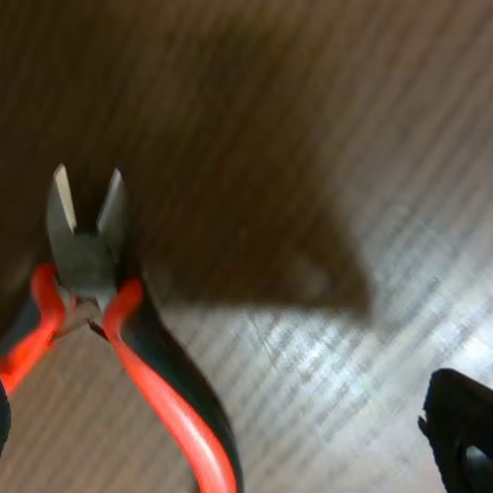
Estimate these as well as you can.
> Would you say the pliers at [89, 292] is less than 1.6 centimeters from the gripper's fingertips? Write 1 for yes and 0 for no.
0
